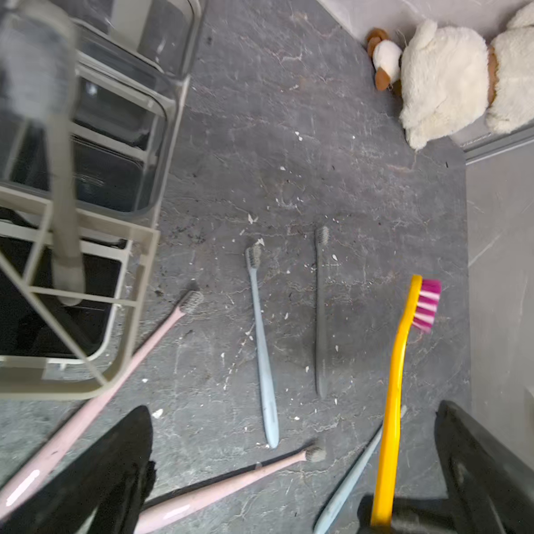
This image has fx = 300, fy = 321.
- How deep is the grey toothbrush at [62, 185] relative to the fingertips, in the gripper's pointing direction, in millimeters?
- Close to 45 millimeters.
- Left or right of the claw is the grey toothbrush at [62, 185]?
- Confirmed: left.
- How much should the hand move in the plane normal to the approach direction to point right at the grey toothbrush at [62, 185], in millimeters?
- Move the gripper 84 millimeters to the left and 60 millimeters up.
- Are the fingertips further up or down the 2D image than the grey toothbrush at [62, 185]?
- The fingertips are further down in the 2D image.
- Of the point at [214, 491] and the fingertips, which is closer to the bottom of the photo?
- The point at [214, 491] is closer to the bottom edge than the fingertips.
